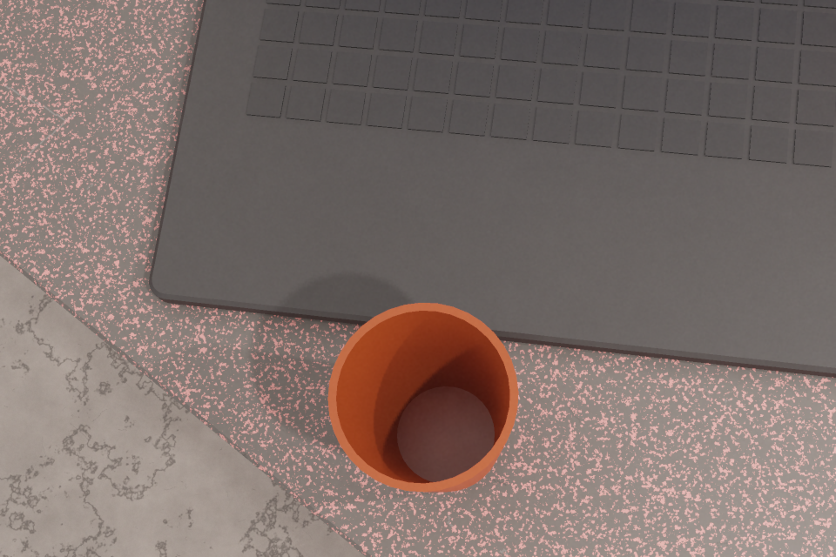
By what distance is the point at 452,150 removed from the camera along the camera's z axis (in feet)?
1.90

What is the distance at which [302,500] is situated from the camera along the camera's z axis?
0.56 m

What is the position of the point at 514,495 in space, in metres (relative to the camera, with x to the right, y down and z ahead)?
(0.041, 0.093, 0.548)

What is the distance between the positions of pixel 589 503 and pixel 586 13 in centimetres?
22.2

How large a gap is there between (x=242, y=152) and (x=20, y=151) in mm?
113

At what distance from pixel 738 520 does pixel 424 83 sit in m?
0.24

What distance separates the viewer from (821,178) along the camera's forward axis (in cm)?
55.8

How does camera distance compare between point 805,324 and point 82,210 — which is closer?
point 805,324

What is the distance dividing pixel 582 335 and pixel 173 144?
0.21 meters

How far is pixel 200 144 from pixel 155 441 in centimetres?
76.8

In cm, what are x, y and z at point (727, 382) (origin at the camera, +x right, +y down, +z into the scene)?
(13.3, 4.5, 55.1)

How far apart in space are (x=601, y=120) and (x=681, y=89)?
3.8 cm

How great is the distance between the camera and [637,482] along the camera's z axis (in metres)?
0.54

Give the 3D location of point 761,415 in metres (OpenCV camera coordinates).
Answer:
(0.146, 0.058, 0.546)

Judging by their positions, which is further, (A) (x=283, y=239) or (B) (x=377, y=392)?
(A) (x=283, y=239)

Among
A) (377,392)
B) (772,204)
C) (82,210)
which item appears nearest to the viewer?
(377,392)

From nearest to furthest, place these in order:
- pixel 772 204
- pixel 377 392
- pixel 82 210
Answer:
pixel 377 392, pixel 772 204, pixel 82 210

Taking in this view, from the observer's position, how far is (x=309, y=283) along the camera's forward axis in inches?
22.46

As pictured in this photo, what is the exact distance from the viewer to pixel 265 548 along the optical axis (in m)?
1.27

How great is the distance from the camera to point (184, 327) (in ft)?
1.92

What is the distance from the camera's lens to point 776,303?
1.790ft

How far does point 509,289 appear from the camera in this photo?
0.56 meters
